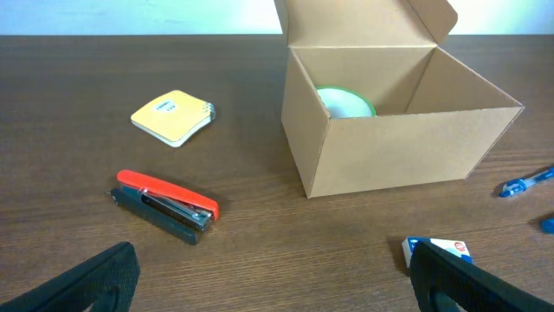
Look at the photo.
Compute the left/right, up/down and forward/back components of the move to the cardboard box at (366, 50), in the hand frame.
A: left: 105 millimetres, then down: 39 millimetres, then forward: 280 millimetres B: right: 105 millimetres, then down: 39 millimetres, then forward: 280 millimetres C: right: 105 millimetres, then up: 39 millimetres, then forward: 280 millimetres D: left: 105 millimetres, then up: 39 millimetres, then forward: 280 millimetres

C

what's the forward distance to the red stapler from the fingertips along the gripper's axis
A: 132 millimetres B: 285 millimetres C: 61 millimetres

A

What forward distance along the tool axis separates the fingertips from the tape roll?
A: 136 millimetres B: 269 millimetres C: 69 millimetres

B

The red stapler, relative to the gripper: left side or right side?
A: left B: right

A

